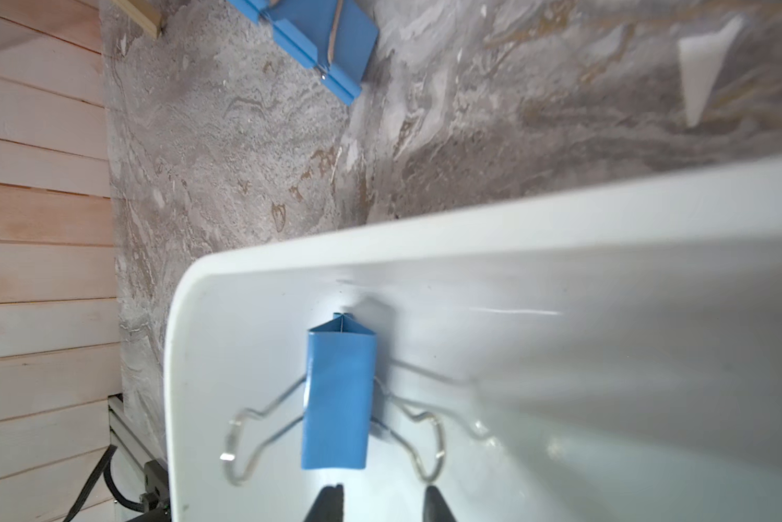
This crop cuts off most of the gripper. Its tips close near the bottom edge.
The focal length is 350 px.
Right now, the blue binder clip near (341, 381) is 4.2 cm from the gripper tips.
